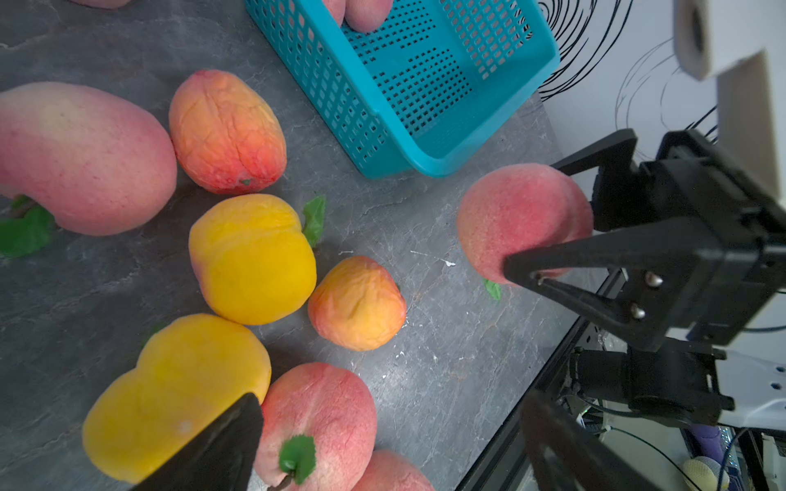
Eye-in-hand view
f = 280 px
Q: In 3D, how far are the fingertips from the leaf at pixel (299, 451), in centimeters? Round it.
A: roughly 8 cm
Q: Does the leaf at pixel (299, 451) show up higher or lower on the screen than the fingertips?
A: lower
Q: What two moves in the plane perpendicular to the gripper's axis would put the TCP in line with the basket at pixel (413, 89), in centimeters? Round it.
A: 3 cm right, then 10 cm up
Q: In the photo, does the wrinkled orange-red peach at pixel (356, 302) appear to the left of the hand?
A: yes
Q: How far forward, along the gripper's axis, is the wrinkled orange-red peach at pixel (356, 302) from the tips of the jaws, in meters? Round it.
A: roughly 0.09 m
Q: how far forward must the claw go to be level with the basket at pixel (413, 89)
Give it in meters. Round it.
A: roughly 0.34 m
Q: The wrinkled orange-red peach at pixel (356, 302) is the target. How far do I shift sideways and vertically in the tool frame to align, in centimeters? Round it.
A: 2 cm left, then 3 cm down
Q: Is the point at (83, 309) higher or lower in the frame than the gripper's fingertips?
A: higher
